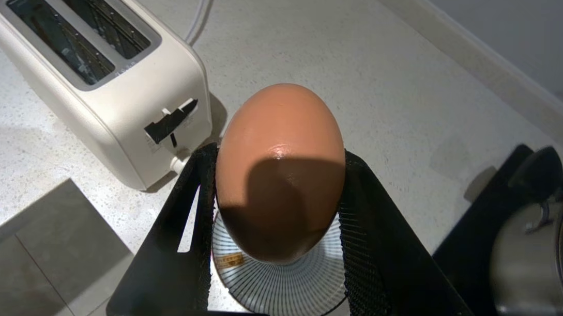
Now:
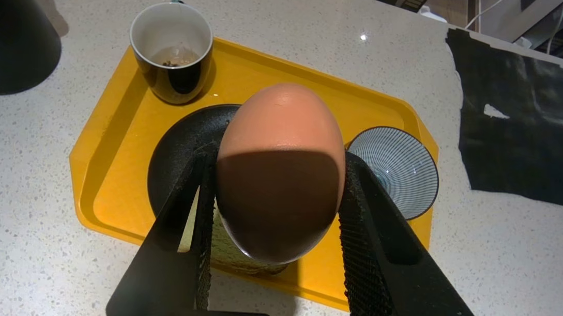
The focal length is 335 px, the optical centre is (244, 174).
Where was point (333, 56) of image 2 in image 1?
[237, 56]
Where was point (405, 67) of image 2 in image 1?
[307, 53]
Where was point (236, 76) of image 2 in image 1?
hidden
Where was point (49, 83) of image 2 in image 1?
out of view
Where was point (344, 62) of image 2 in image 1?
[248, 60]
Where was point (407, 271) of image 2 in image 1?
on the gripper
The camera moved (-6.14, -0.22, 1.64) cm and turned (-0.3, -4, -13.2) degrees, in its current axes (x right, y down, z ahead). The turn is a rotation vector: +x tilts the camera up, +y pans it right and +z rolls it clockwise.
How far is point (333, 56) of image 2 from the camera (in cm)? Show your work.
In image 1: (237, 56)
Lens distortion: small
Without the rotation = (237, 56) rotated by (0.3, 4, 13.2) degrees = (288, 58)
Disparity in x = 288 − 333 = -45 px
Pixels from centre = 288 − 244 = 44 px
Depth = (focal length × move right − pixels from centre × move ahead) ÷ disparity = (335 × (-6.14) − 44 × 1.64) ÷ (-45) = (-2056.9 − 72.16) ÷ (-45) = -2129.06 ÷ (-45) = 47.3 cm
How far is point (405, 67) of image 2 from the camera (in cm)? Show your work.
In image 1: (307, 53)
Lens distortion: small
Without the rotation = (307, 53) rotated by (0.3, 4, 13.2) degrees = (358, 69)
Disparity in x = 358 − 405 = -47 px
Pixels from centre = 358 − 244 = 114 px
Depth = (focal length × move right − pixels from centre × move ahead) ÷ disparity = (335 × (-6.14) − 114 × 1.64) ÷ (-47) = (-2056.9 − 186.96) ÷ (-47) = -2243.86 ÷ (-47) = 47.7 cm
